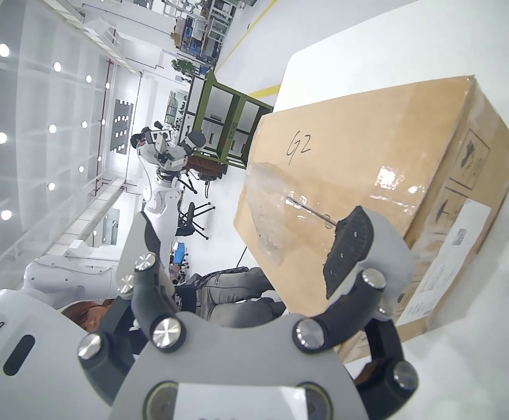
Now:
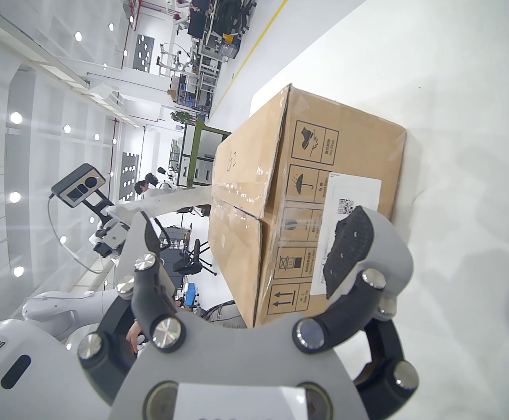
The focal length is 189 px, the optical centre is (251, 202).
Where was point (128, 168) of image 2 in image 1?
[120, 118]
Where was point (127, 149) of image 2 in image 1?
[120, 96]
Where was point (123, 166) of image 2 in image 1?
[116, 114]
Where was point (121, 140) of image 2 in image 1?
[115, 85]
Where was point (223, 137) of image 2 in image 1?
[233, 98]
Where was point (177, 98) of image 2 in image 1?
[180, 44]
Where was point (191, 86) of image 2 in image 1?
[198, 32]
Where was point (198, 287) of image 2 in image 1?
[188, 248]
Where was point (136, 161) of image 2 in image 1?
[130, 111]
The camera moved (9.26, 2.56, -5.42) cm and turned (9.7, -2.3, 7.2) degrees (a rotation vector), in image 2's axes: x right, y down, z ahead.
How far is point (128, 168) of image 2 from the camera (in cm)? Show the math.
In image 1: (120, 118)
Lens distortion: too large to triangulate
Depth by eye ≈ 601.2 cm
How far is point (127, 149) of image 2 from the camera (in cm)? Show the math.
In image 1: (120, 96)
Lens distortion: too large to triangulate
Depth by eye ≈ 606.2 cm
